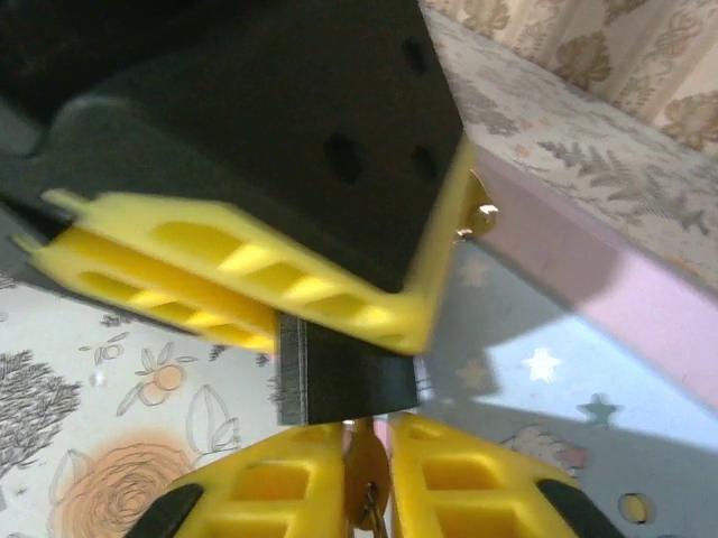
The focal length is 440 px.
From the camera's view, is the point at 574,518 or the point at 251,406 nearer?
the point at 574,518

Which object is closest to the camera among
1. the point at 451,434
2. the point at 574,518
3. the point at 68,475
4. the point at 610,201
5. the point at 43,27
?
the point at 43,27

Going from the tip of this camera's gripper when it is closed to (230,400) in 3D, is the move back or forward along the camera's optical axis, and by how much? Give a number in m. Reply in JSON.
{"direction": "forward", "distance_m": 0.072}

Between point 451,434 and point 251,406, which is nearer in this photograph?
point 451,434

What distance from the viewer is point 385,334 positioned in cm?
7.2

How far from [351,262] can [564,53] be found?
21.84 inches

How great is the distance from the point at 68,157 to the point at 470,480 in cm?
7.1

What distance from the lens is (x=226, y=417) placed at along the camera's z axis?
6.33 inches

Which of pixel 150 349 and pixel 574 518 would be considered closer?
pixel 574 518

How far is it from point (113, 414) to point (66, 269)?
108 mm

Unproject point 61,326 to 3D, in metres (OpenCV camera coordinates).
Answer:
(-0.116, 0.023, 0.168)

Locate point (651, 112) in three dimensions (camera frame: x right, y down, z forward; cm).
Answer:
(31.5, -16.9, 47.1)

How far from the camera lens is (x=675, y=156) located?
0.444 metres

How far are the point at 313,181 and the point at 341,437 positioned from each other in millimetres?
51

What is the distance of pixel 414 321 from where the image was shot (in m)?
0.066

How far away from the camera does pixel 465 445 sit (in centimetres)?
7.5

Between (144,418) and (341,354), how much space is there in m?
0.112

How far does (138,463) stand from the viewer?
14.4 centimetres

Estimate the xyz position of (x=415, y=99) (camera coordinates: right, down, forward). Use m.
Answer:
(0.008, -0.025, 0.064)

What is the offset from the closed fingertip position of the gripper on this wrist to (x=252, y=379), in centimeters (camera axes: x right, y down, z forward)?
(-4.4, 0.8, 8.0)

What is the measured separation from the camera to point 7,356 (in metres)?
0.156

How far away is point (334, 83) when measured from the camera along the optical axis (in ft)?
0.170

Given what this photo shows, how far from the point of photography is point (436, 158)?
6.6 cm

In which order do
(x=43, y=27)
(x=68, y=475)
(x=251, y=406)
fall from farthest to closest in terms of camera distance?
(x=251, y=406)
(x=68, y=475)
(x=43, y=27)

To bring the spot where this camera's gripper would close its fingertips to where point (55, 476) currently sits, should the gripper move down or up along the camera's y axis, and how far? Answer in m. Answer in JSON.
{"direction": "down", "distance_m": 0.030}

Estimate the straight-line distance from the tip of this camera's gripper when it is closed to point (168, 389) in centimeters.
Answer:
10.1

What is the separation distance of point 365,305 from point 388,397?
27 millimetres
